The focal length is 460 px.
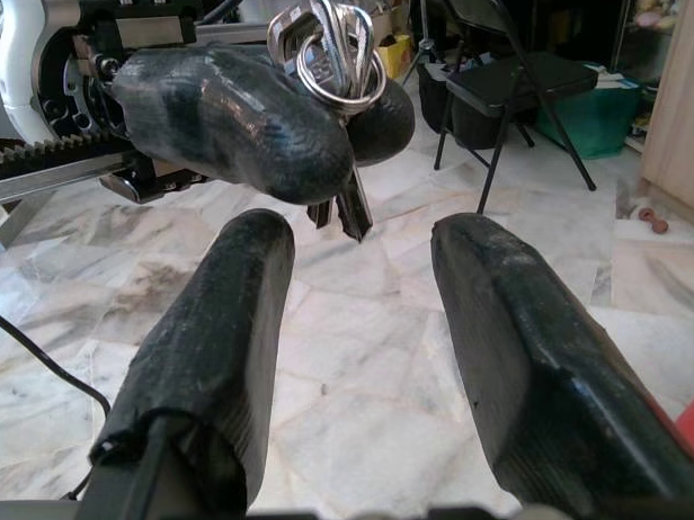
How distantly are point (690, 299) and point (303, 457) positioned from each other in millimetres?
1010

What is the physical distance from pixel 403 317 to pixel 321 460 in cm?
43.3

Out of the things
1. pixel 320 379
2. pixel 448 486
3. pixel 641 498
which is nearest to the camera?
pixel 641 498

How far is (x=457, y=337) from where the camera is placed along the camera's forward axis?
8.3cm

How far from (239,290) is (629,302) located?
1304 mm

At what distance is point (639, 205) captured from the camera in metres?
1.432

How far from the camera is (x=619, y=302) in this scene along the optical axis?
114.6 centimetres

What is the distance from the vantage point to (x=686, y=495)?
2.62 inches

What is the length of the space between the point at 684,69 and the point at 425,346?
100.2cm

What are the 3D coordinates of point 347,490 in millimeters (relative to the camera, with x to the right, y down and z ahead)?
(1, 459, 904)

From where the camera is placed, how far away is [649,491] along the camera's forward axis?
62mm

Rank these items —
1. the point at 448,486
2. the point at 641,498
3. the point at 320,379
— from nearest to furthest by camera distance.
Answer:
1. the point at 641,498
2. the point at 448,486
3. the point at 320,379

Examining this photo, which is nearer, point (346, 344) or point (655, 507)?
point (655, 507)

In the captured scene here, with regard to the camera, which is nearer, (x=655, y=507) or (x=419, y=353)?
(x=655, y=507)

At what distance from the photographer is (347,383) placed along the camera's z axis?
3.601ft

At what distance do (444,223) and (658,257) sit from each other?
1431mm

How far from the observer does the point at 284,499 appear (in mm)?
912

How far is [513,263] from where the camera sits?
71 millimetres

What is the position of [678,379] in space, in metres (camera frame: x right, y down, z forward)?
(0.709, 0.256, 0.963)

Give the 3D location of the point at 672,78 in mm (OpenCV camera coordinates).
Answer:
(892, -499, 1222)

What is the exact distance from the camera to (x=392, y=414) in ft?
3.322

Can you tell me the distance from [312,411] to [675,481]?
105.2 cm

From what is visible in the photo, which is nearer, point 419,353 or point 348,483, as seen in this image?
point 348,483
